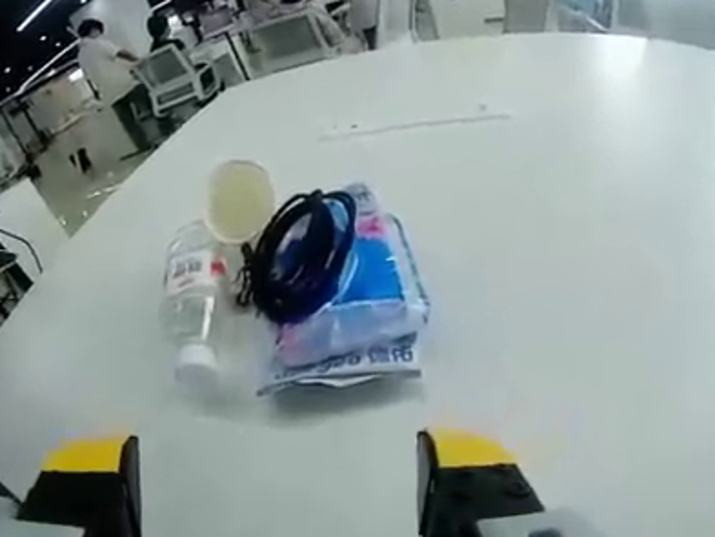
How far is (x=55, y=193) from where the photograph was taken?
362.9cm

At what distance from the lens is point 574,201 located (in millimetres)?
319

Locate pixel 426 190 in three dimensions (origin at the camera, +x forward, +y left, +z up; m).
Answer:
(0.385, -0.072, 0.079)

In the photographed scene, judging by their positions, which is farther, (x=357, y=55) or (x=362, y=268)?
(x=357, y=55)

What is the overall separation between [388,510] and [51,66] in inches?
234.30

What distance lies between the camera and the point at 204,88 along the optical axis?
8.523ft

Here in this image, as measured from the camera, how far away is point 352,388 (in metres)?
0.24

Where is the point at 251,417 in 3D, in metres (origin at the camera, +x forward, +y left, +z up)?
(0.234, 0.067, -0.099)

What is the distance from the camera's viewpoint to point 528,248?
0.955 ft

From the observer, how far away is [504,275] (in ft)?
0.91

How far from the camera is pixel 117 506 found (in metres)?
0.06

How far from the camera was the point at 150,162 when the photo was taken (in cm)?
74.3

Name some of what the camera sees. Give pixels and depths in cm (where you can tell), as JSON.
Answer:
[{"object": "shiny crinkled blue plastic pack", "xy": [364, 312], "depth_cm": 23.3}, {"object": "clear plastic bottle", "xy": [191, 297]}]

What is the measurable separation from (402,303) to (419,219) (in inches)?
5.35

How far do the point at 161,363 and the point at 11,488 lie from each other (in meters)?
0.20

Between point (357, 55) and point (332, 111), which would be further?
point (357, 55)

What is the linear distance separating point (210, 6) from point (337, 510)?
3908 millimetres

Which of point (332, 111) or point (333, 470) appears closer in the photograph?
point (333, 470)
